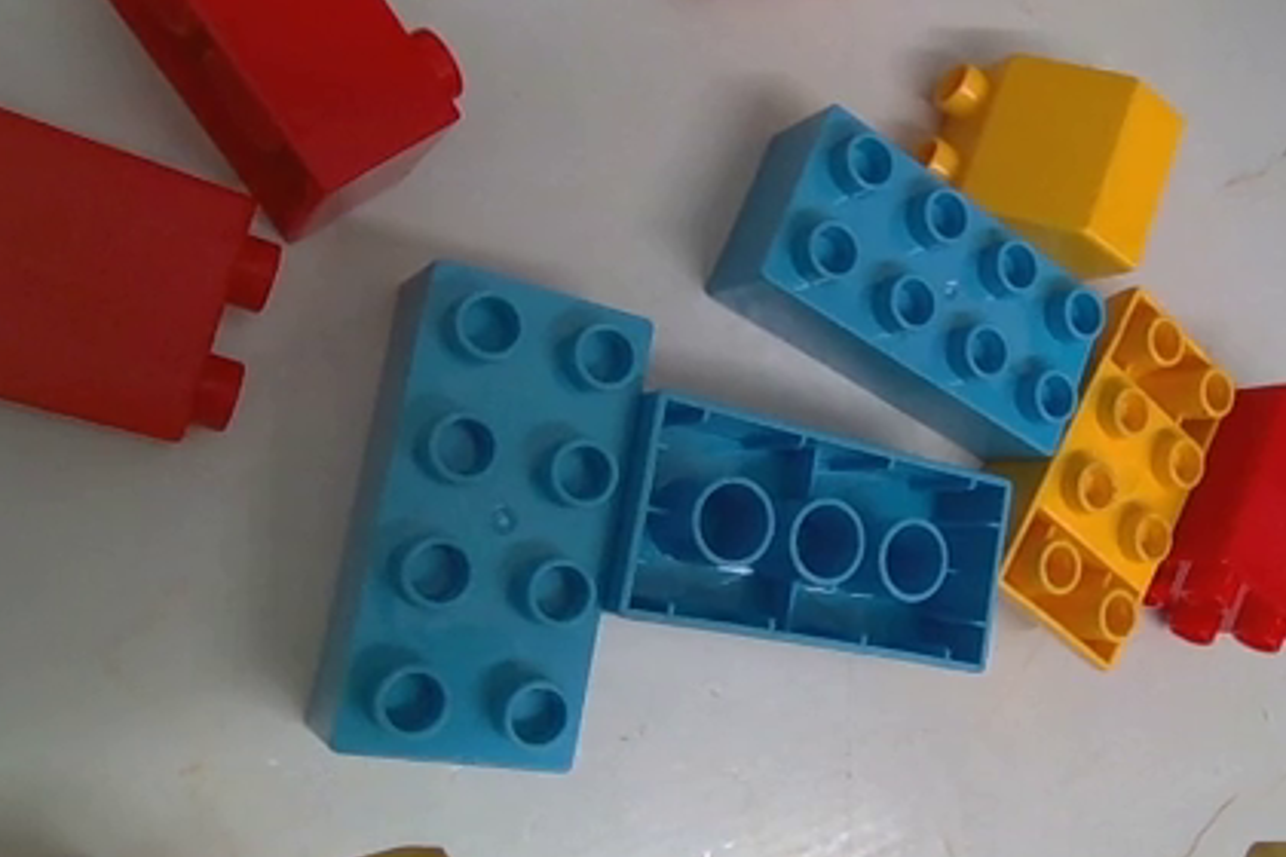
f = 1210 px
Question: When the yellow lego at (1048, 142) and the blue brick at (503, 430) are slid together sideways, which edge of the blue brick at (503, 430) makes contact, left or right?
Answer: right

Question: If a crop mistakenly cut the yellow lego at (1048, 142) out of the photo, which half was kept, right or left?
Answer: left

